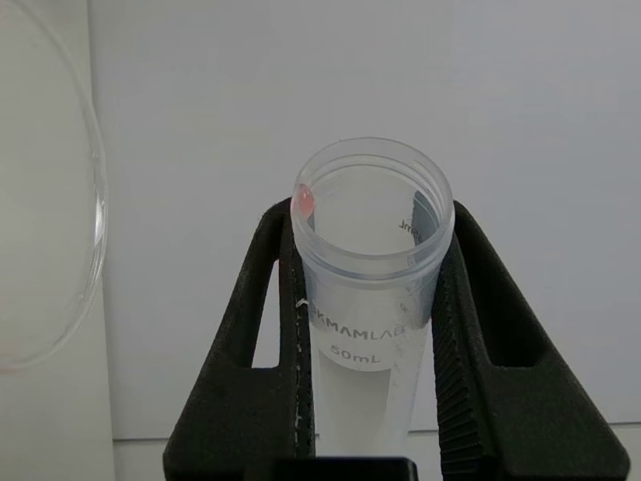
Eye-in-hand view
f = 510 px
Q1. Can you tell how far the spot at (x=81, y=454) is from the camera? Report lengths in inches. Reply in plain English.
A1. In camera coordinates, the spot at (x=81, y=454) has a depth of 12.9 inches.

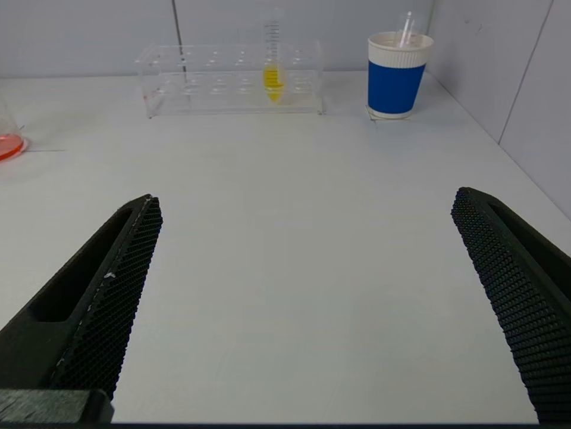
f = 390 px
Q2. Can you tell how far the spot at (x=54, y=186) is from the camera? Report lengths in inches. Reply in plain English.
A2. In camera coordinates, the spot at (x=54, y=186) has a depth of 15.4 inches.

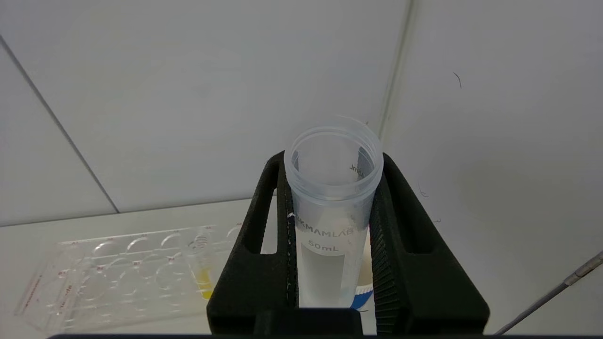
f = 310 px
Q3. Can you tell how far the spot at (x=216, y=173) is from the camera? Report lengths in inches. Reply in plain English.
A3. In camera coordinates, the spot at (x=216, y=173) has a depth of 17.6 inches.

